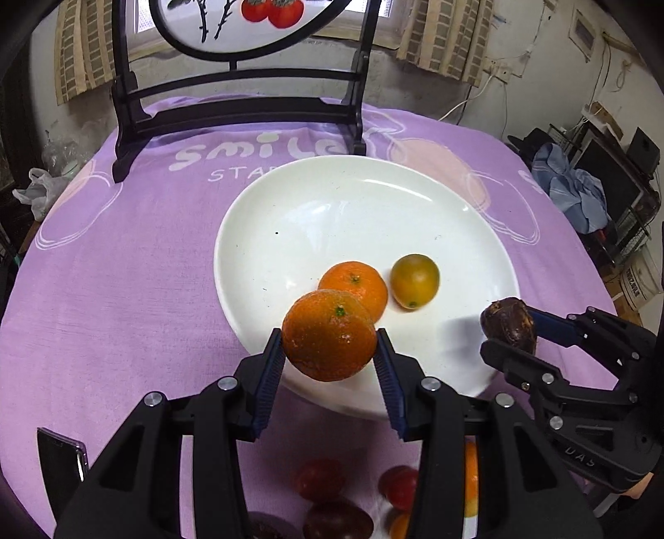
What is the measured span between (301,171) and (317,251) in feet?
0.292

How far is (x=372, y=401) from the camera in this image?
130 millimetres

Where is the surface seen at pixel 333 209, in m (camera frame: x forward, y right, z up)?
(0.242, 0.005, 0.062)

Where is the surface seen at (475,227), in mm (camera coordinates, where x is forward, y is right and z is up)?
(234, 155, 49)

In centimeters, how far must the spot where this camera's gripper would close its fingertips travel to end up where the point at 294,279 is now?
7.6

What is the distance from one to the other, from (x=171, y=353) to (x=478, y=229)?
0.977 feet

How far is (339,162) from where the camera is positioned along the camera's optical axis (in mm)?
254

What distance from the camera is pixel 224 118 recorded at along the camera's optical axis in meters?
0.293

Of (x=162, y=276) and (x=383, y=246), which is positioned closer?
(x=162, y=276)

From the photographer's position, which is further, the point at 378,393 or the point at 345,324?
the point at 378,393

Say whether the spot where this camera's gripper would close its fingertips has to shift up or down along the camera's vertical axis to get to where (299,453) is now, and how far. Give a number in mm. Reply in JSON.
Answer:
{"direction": "down", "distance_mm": 75}

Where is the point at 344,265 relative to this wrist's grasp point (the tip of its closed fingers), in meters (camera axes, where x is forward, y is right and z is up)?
(0.030, 0.011, 0.040)

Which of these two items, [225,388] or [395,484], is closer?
[225,388]

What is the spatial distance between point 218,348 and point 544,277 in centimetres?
36.4

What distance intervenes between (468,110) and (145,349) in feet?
4.224

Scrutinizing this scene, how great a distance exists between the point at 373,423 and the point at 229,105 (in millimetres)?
402

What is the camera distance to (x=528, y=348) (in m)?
0.114

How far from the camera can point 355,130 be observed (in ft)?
0.983

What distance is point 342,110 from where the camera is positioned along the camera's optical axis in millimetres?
312

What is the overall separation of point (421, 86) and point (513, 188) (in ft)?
2.467

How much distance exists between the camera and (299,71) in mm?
255

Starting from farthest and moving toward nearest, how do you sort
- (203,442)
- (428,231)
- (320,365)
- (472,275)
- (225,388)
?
(428,231), (472,275), (320,365), (225,388), (203,442)

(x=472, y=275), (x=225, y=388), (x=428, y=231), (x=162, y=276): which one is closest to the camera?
(x=225, y=388)

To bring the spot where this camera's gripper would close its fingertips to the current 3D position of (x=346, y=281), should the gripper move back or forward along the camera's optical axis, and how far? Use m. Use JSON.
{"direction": "forward", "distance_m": 0.022}

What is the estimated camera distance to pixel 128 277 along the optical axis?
17.3cm

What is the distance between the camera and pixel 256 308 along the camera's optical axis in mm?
168

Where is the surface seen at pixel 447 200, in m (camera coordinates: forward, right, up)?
(0.251, 0.131, 0.080)
